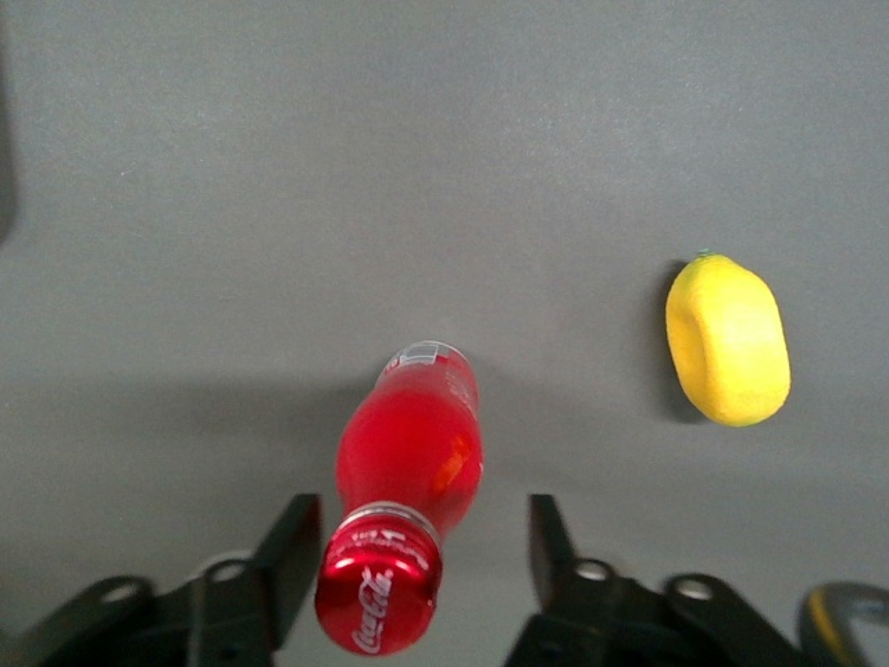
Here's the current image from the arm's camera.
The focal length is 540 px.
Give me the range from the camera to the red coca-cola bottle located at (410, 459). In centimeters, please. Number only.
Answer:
15
